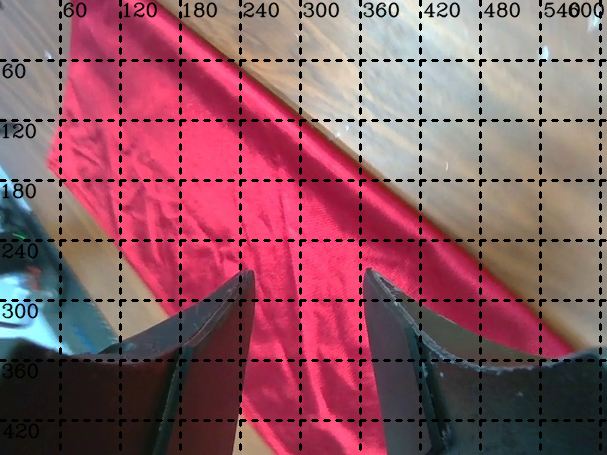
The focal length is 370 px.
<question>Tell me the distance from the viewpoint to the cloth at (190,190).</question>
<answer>31.0 cm</answer>
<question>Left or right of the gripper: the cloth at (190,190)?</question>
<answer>Left</answer>
